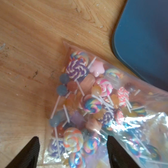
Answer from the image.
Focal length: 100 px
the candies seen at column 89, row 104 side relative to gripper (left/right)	right
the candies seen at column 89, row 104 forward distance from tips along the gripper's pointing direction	5 cm
